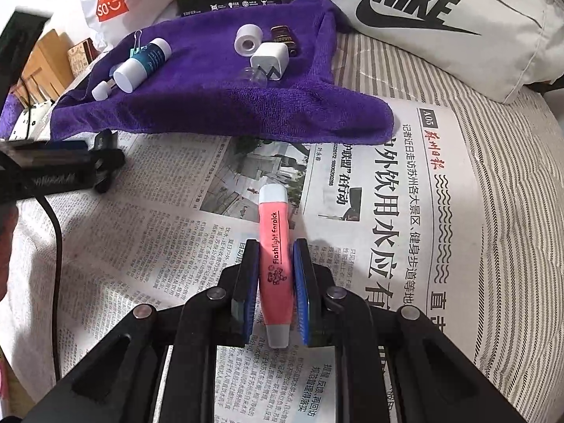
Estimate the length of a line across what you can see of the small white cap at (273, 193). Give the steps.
Physical size ≈ 1.6 cm
Opposite edges: (259, 193), (286, 193)
Apparent size = 286 − 259 = 27 px
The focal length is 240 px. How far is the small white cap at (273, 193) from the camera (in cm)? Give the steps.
Distance from the camera = focal length × physical size ÷ apparent size = 240 × 1.6 ÷ 27 = 14.2 cm
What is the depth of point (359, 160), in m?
0.151
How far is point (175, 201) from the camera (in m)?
0.152
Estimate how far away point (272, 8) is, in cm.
25.4
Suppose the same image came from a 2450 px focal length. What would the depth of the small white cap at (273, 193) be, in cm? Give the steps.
Distance from the camera = focal length × physical size ÷ apparent size = 2450 × 1.6 ÷ 27 = 145.2 cm
